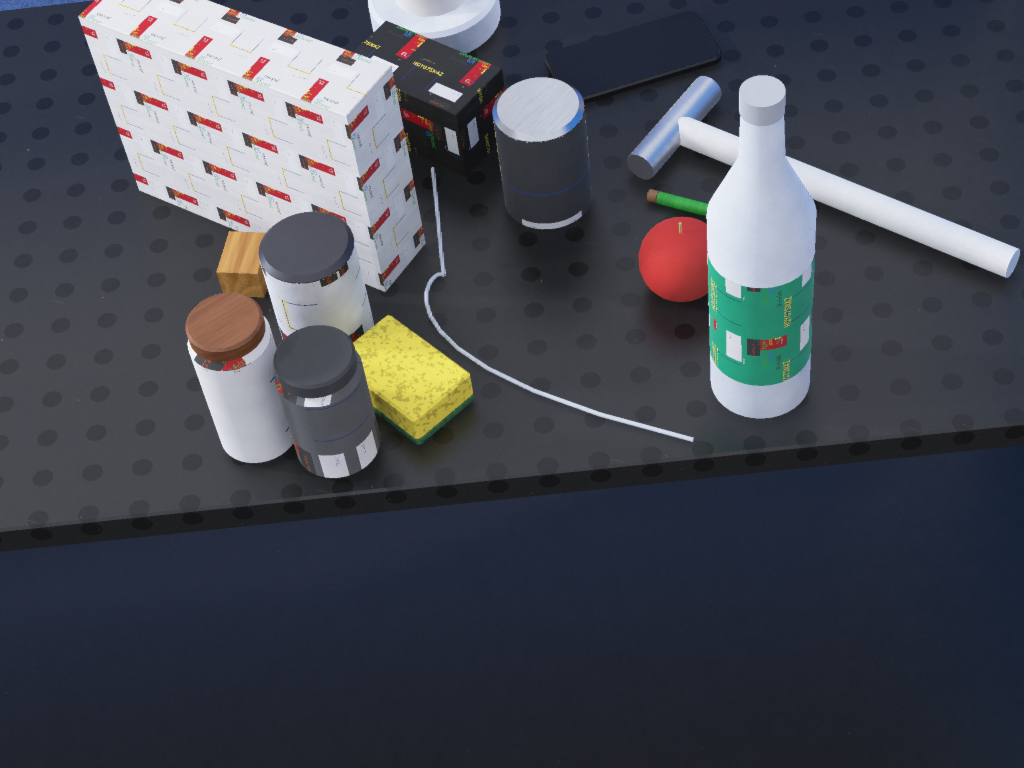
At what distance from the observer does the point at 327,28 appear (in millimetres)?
1798

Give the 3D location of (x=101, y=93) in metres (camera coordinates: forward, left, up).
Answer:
(1.772, 0.376, 0.266)

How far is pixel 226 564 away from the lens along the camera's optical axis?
2.245 m

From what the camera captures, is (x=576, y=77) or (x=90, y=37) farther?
(x=576, y=77)

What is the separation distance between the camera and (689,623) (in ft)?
7.009

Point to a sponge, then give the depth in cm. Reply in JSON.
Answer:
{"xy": [411, 380], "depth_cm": 148.2}

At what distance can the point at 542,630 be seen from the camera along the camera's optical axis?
7.050 feet

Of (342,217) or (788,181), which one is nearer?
(788,181)

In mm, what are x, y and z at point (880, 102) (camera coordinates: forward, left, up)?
(1668, -318, 243)

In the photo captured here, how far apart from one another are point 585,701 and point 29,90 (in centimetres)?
86.3

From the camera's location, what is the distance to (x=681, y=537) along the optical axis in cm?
220.8

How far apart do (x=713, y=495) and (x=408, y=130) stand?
0.747 metres

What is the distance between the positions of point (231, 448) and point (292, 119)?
0.837ft

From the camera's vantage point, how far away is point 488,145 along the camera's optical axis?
1668 millimetres

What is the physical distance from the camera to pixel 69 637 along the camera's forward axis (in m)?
2.203

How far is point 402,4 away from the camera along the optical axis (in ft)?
5.725

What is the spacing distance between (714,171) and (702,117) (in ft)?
0.185

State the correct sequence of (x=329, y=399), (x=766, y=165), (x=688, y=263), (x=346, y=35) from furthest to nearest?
1. (x=346, y=35)
2. (x=688, y=263)
3. (x=329, y=399)
4. (x=766, y=165)
